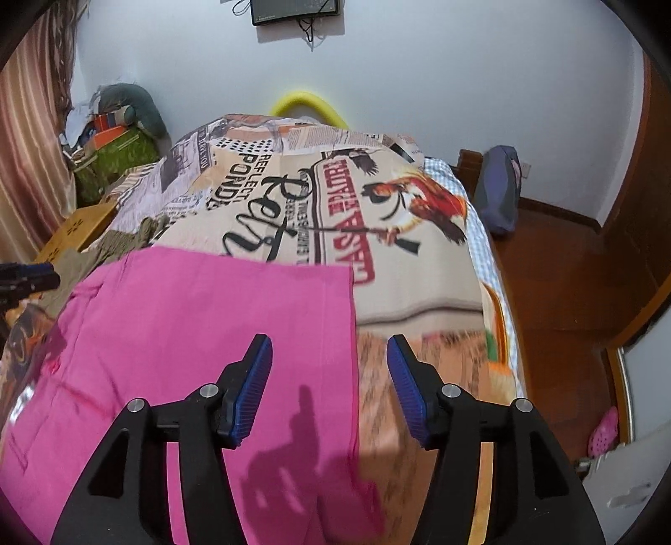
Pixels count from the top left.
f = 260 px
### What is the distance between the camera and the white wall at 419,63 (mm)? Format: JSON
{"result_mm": 829}

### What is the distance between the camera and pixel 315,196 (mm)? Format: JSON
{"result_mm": 345}

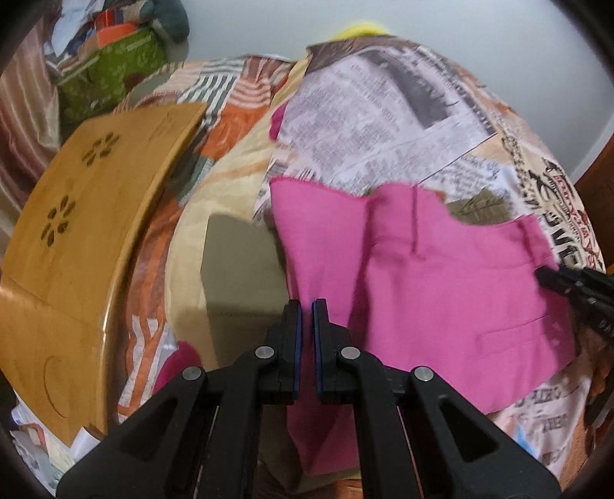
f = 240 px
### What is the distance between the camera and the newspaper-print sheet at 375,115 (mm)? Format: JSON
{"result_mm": 237}

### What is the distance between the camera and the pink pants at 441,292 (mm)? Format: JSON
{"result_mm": 114}

